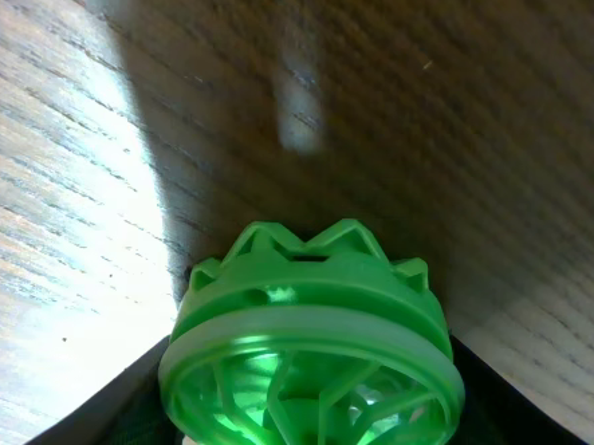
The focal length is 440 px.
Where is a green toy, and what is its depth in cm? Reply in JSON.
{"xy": [306, 359], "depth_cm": 6.5}
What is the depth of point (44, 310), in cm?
9.7
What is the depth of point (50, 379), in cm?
11.8
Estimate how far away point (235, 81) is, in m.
0.060
